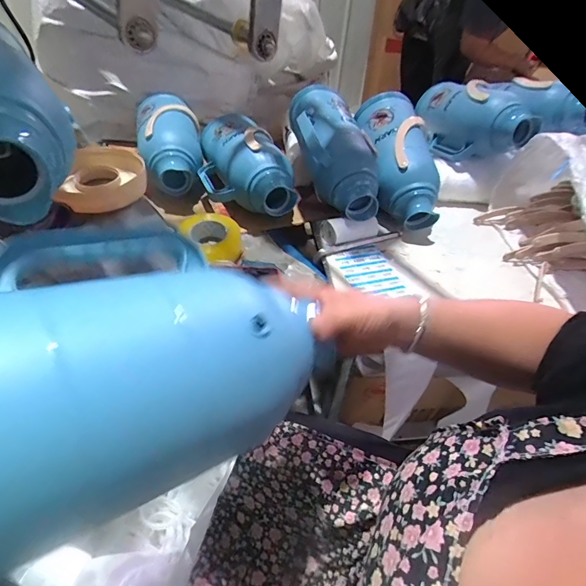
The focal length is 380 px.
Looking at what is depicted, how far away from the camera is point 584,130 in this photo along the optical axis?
34.22 inches

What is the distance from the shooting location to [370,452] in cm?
50.5

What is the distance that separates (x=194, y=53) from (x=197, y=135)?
0.237 meters

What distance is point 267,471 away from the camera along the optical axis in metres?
0.495

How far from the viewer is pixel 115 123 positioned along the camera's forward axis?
1.099 m

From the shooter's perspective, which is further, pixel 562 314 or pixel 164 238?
pixel 562 314

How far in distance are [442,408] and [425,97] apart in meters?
0.833

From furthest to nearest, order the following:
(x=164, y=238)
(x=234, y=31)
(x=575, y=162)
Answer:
(x=575, y=162) → (x=234, y=31) → (x=164, y=238)

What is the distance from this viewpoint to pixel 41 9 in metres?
0.946

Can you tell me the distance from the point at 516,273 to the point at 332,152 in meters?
0.463

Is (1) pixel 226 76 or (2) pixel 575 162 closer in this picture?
(2) pixel 575 162

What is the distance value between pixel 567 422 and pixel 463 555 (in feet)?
0.342

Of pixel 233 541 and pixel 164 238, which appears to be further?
pixel 233 541

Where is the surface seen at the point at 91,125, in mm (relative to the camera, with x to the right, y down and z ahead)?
(-595, -495, 1114)

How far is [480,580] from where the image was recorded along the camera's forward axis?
0.705 ft

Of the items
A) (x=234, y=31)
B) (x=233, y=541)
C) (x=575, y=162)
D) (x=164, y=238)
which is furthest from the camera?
(x=575, y=162)

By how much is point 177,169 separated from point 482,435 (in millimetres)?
777

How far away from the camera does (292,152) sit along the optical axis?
0.972 meters

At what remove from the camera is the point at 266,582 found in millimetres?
471

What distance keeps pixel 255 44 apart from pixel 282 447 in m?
0.468

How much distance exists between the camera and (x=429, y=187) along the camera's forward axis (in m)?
0.809

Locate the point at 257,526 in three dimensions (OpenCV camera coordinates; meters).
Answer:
(-0.049, 0.320, 0.515)

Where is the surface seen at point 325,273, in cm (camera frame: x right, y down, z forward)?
(6.6, -4.1, 77.3)
